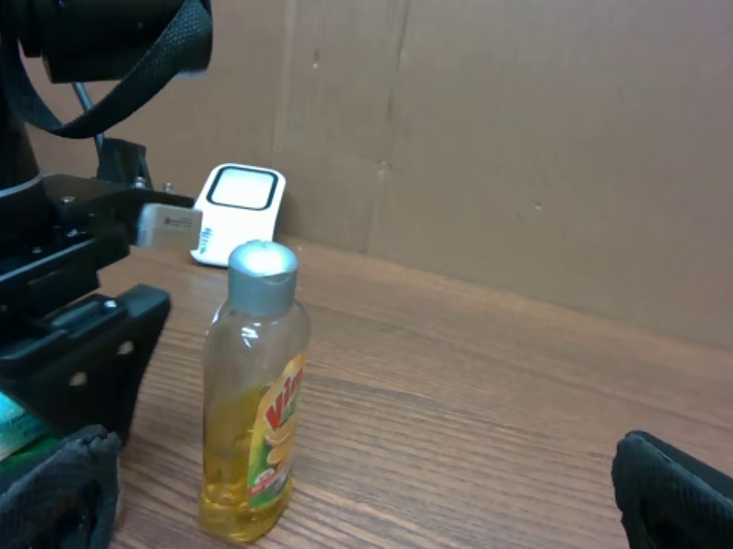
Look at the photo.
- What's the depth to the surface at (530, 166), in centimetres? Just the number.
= 56.3
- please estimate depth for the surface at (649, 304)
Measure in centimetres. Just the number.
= 58.2
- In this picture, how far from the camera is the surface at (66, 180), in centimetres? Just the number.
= 23.2
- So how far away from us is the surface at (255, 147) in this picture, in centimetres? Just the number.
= 65.3
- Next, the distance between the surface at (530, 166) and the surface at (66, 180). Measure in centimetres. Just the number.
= 47.3
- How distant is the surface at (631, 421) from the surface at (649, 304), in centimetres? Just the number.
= 21.3
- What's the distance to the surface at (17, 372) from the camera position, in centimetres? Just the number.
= 16.0
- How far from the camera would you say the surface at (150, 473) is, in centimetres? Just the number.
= 30.3
